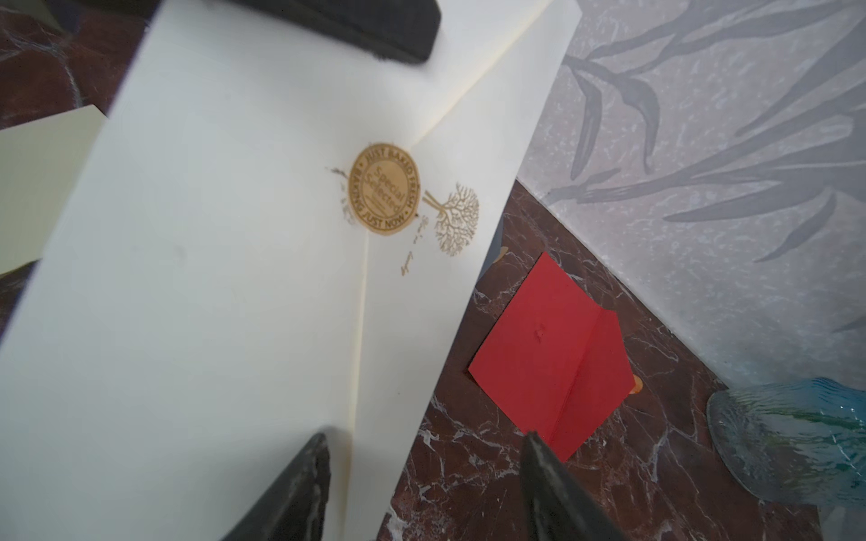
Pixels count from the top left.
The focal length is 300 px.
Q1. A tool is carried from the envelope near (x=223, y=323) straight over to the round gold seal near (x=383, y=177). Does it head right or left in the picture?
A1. right

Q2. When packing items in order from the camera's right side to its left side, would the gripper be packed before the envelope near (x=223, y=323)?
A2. yes

